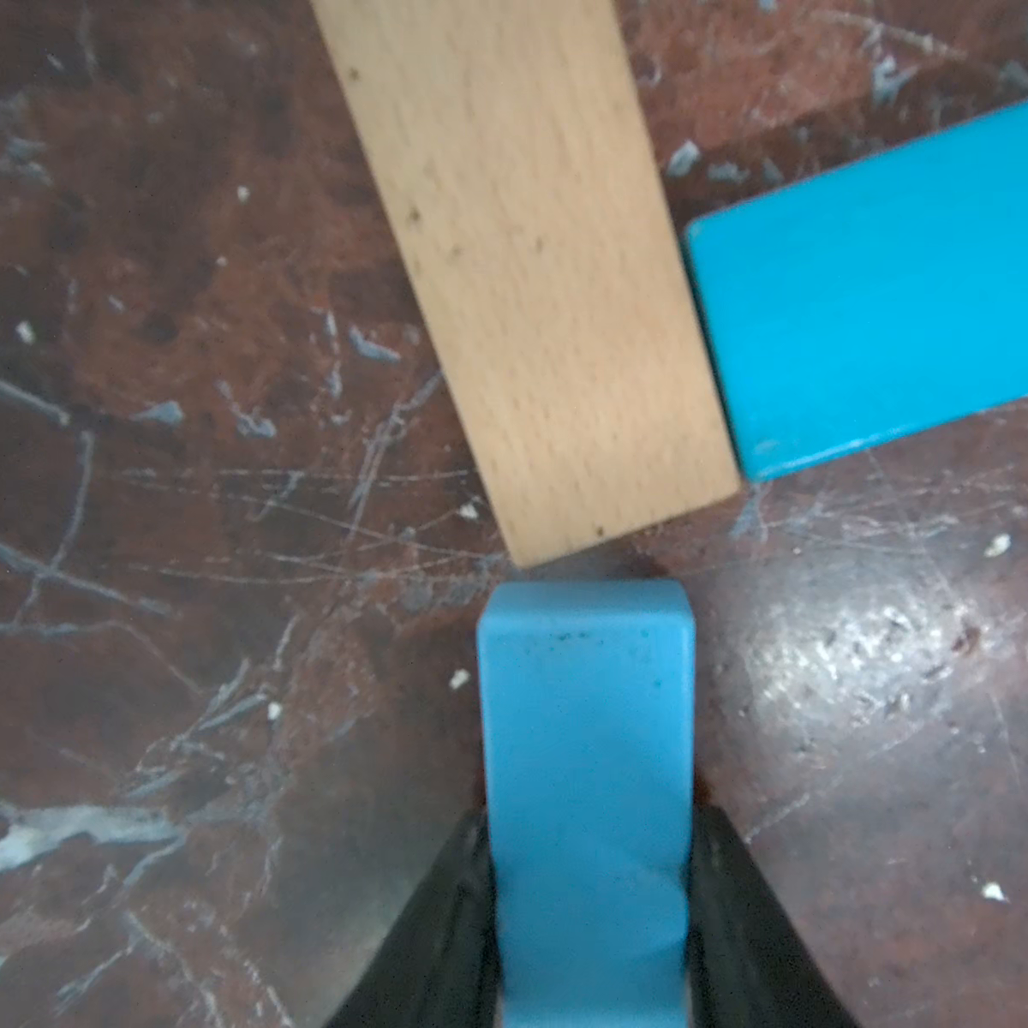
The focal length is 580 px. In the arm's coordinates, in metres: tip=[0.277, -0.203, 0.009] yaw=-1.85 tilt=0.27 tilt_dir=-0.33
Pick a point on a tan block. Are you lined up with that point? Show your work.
Tan block: at (539, 266)
Where the gripper would land: (591, 836)
Gap right in the image ≈ -0.005 m
Gap up in the image ≈ 0.081 m
Image right, in the arm's axes = (cos(yaw), sin(yaw)) = (cos(-1.85), sin(-1.85)) = (-0.276, -0.961)
Image up, in the arm's axes = (-sin(yaw), cos(yaw)) = (0.961, -0.276)
Move = gap right × image right + gap up × image up = -0.005 × (-0.276, -0.961) + 0.081 × (0.961, -0.276) = (0.079, -0.018) m
Target = tip + move = (0.277, -0.203) + (0.079, -0.018) = (0.356, -0.221) m
Length of the move = √(0.079² + (-0.018)²) = 0.081 m
Lined up (within 0.02 m)? 0.081 ≥ 0.02, so no
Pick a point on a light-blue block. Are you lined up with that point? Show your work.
Light-blue block: at (582, 757)
Where the gripper would land: (591, 836)
Gap right in the image ≈ -0.001 m
Gap up in the image ≈ 0.022 m
Image right, in the arm's axes = (cos(yaw), sin(yaw)) = (cos(-1.85), sin(-1.85)) = (-0.276, -0.961)
Image up, in the arm's axes = (-sin(yaw), cos(yaw)) = (0.961, -0.276)
Move = gap right × image right + gap up × image up = -0.001 × (-0.276, -0.961) + 0.022 × (0.961, -0.276) = (0.021, -0.005) m
Target = tip + move = (0.277, -0.203) + (0.021, -0.005) = (0.298, -0.208) m
Length of the move = √(0.021² + (-0.005)²) = 0.022 m
Lined up (within 0.02 m)? 0.022 ≥ 0.02, so no
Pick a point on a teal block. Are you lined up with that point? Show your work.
Teal block: at (1018, 239)
Where the gripper would land: (591, 836)
Gap right in the image ≈ 0.048 m
Gap up in the image ≈ 0.082 m
Image right, in the arm's axes = (cos(yaw), sin(yaw)) = (cos(-1.85), sin(-1.85)) = (-0.276, -0.961)
Image up, in the arm's axes = (-sin(yaw), cos(yaw)) = (0.961, -0.276)
Move = gap right × image right + gap up × image up = 0.048 × (-0.276, -0.961) + 0.082 × (0.961, -0.276) = (0.066, -0.069) m
Target = tip + move = (0.277, -0.203) + (0.066, -0.069) = (0.343, -0.272) m
Length of the move = √(0.066² + (-0.069)²) = 0.095 m
Lined up (within 0.02 m)? 0.095 ≥ 0.02, so no
